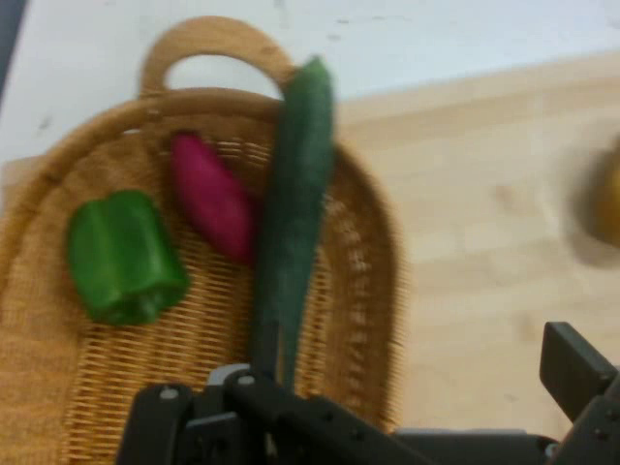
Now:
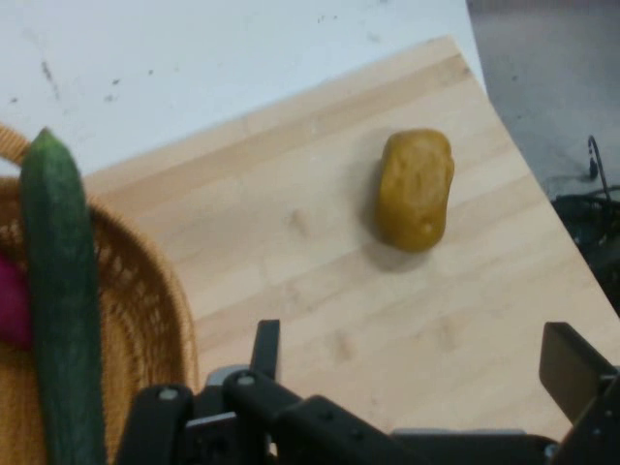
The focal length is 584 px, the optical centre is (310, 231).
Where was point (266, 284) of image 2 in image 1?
[461, 250]
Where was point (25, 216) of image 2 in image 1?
[282, 135]
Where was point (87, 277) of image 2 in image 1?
[321, 204]
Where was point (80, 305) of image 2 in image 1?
[311, 229]
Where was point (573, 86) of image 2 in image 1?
out of view
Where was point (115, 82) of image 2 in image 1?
[347, 22]
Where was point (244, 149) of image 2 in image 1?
[463, 112]
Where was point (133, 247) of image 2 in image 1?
[358, 185]
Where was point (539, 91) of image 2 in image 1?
out of view
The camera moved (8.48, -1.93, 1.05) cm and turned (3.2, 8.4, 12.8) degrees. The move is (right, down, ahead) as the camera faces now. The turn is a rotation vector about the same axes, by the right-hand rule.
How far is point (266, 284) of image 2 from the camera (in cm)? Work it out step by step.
Match in image 1: (461, 250)
Lens distortion: small
Corrected for the turn = (461, 250) rotated by (-3.2, -8.4, -12.8) degrees = (377, 258)
Shift in x = 377 − 266 = 111 px
Pixels from centre = 377 − 310 = 67 px
Depth = (focal length × move right − pixels from centre × move ahead) / shift = (584 × 8.48 − 67 × 1.05) / 111 = (4952.32 − 70.35) / 111 = 4881.97 / 111 = 44.0 cm
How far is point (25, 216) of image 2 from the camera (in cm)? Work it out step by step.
Match in image 1: (282, 135)
Lens distortion: small
Corrected for the turn = (282, 135) rotated by (-3.2, -8.4, -12.8) degrees = (179, 185)
Shift in x = 179 − 25 = 154 px
Pixels from centre = 179 − 310 = -131 px
Depth = (focal length × move right − pixels from centre × move ahead) / shift = (584 × 8.48 − (-131) × 1.05) / 154 = (4952.32 − (-137.55)) / 154 = 5089.87 / 154 = 33.1 cm
